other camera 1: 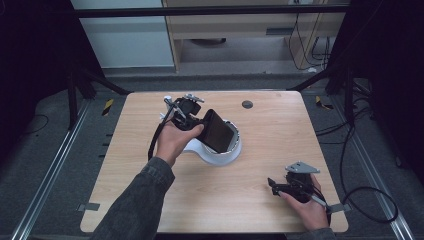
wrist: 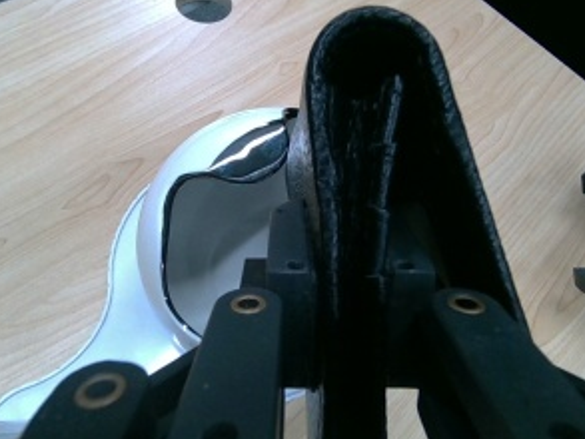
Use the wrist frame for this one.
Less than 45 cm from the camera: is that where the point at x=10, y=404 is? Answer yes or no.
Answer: Yes.
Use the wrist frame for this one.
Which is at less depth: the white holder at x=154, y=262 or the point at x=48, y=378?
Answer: The white holder at x=154, y=262.
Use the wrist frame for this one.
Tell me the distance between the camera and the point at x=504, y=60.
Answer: 41.7 cm.
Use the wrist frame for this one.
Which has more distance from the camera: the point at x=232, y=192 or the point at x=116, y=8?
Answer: The point at x=116, y=8.
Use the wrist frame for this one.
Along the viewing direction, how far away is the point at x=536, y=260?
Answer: 32.8 cm.
